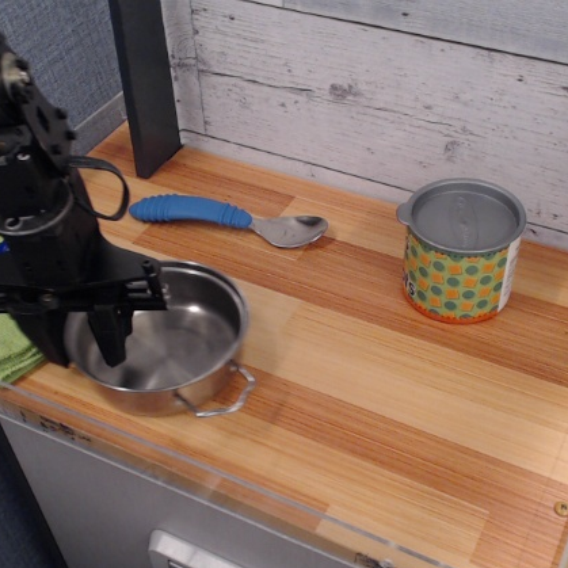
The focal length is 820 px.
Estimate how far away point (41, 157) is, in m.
0.364
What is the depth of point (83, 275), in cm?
41.0
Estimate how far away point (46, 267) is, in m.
0.399
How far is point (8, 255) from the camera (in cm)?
42.6
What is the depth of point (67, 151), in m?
0.377
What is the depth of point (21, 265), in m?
0.399
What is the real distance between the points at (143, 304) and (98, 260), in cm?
3.2
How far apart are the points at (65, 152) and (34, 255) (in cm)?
5.3
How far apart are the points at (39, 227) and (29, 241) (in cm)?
2.0
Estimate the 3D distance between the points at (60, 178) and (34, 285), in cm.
6.4
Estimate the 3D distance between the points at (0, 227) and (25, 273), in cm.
3.6
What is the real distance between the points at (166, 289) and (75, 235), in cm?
5.4
